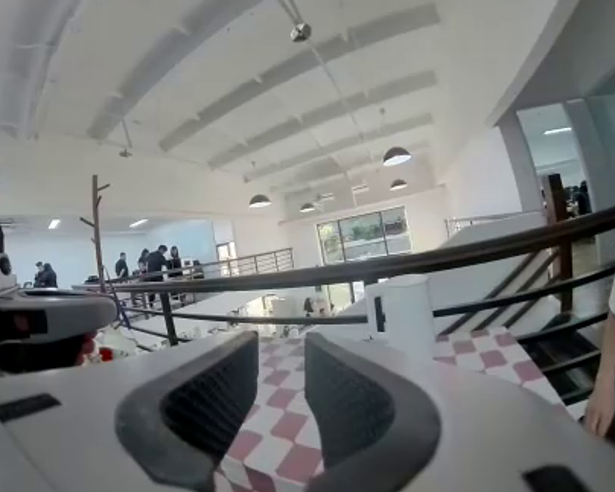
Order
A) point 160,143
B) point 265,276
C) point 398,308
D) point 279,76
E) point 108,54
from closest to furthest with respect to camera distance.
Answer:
point 398,308, point 265,276, point 108,54, point 279,76, point 160,143

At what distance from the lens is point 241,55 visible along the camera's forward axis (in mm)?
2463

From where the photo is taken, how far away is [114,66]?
5.793ft

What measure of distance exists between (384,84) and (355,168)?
2961 mm

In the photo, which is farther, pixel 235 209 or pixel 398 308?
pixel 235 209

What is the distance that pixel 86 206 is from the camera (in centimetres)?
313.5

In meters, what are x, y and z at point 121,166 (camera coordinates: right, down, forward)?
(-3.848, -1.585, 3.646)

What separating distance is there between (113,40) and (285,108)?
3.22 meters

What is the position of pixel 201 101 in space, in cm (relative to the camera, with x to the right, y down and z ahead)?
(-180.1, -250.2, 323.3)

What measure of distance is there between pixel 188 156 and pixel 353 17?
184.83 inches

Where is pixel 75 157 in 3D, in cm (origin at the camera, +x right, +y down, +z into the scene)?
(-430.8, -156.4, 280.4)

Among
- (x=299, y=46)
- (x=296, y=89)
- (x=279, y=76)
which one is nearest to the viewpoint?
(x=299, y=46)

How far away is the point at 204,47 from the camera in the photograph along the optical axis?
1.91m

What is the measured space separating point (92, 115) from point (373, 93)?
5110 mm

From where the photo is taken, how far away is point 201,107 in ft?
11.11

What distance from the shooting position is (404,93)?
3.69m

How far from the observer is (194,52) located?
192.1cm

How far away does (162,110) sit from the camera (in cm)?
308.4

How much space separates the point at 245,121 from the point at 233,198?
96.04 inches

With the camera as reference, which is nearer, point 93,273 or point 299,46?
point 299,46

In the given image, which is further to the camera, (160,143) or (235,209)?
(235,209)

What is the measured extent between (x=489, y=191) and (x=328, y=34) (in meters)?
3.55

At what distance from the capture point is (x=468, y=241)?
78.53 inches
